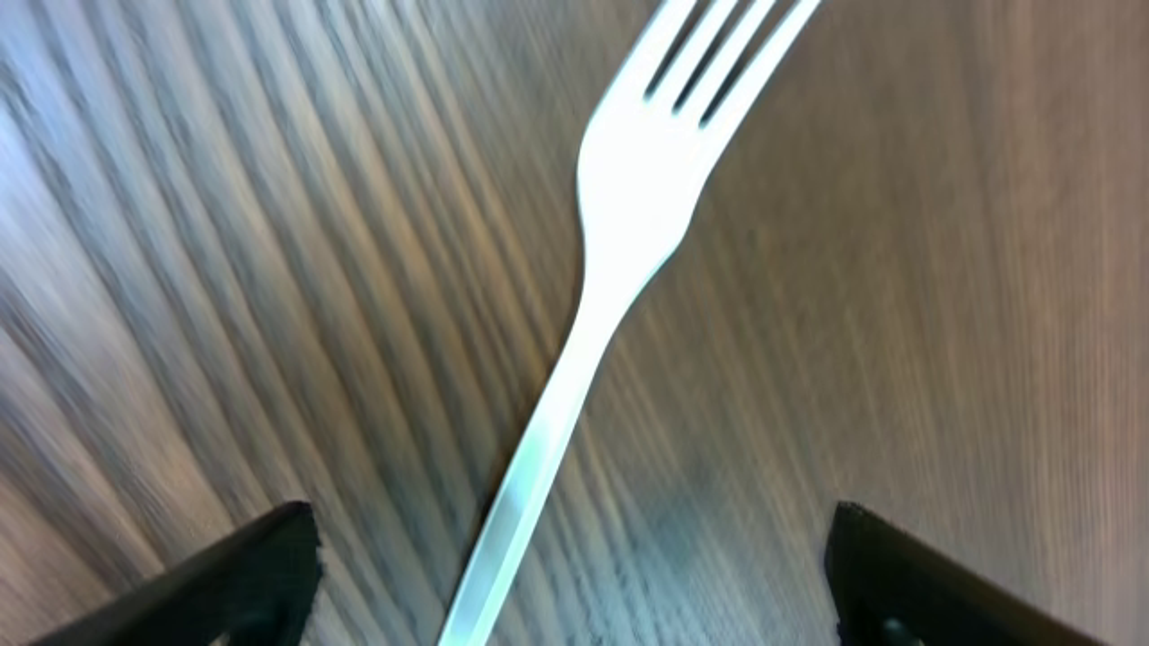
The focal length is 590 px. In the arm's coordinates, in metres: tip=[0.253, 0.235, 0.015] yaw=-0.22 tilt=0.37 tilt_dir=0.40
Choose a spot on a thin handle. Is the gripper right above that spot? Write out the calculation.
Thin handle: at (516, 510)
Going straight down, the gripper lands at: (528, 450)
Error right in the picture ≈ -0.003 m
Error up in the picture ≈ -0.014 m
Picture right, in the arm's axes = (cos(yaw), sin(yaw)) = (cos(-0.22), sin(-0.22)) = (0.976, -0.218)
Picture up, in the arm's axes = (-sin(yaw), cos(yaw)) = (0.218, 0.976)
Move = error right * picture right + error up * picture up = -0.003 * (0.976, -0.218) + (-0.014) * (0.218, 0.976) = (-0.006, -0.013) m
Target = tip + move = (0.253, 0.235) + (-0.006, -0.013) = (0.247, 0.222) m
Distance to move = sqrt((-0.006)^2 + (-0.013)^2) = 0.014 m
Lined up (within 0.02 m)? 0.014 < 0.02, so yes
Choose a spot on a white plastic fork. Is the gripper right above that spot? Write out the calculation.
White plastic fork: at (652, 149)
Going straight down, the gripper lands at: (528, 450)
Error right in the picture ≈ 0.026 m
Error up in the picture ≈ 0.061 m
Picture right, in the arm's axes = (cos(yaw), sin(yaw)) = (cos(-0.22), sin(-0.22)) = (0.976, -0.218)
Picture up, in the arm's axes = (-sin(yaw), cos(yaw)) = (0.218, 0.976)
Move = error right * picture right + error up * picture up = 0.026 * (0.976, -0.218) + 0.061 * (0.218, 0.976) = (0.039, 0.054) m
Target = tip + move = (0.253, 0.235) + (0.039, 0.054) = (0.292, 0.289) m
Distance to move = sqrt(0.039^2 + 0.054^2) = 0.067 m
Lined up (within 0.02 m)? 0.067 >= 0.02, so no
